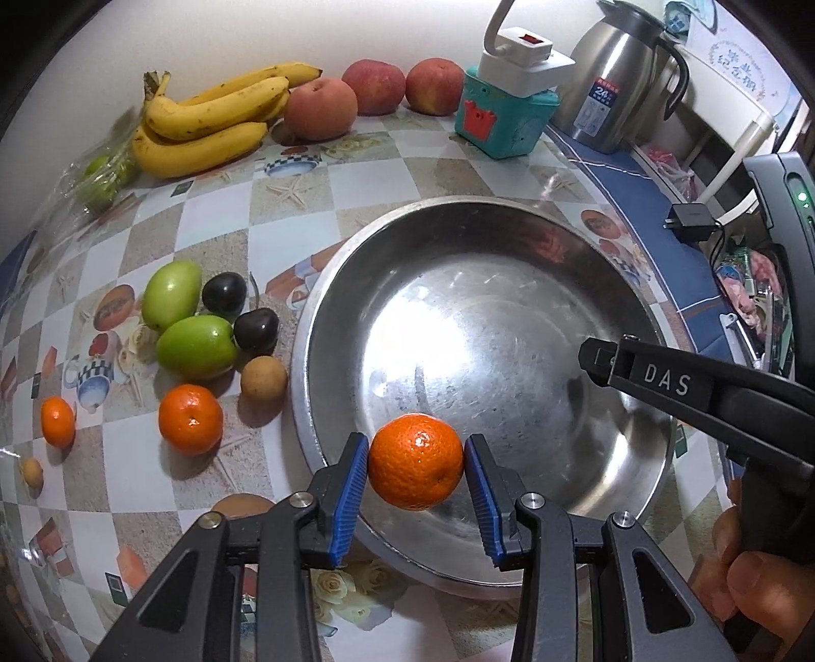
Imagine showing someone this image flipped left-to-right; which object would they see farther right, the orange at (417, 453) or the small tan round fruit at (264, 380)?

the small tan round fruit

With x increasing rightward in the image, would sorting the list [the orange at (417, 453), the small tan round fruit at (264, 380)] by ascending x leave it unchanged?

no

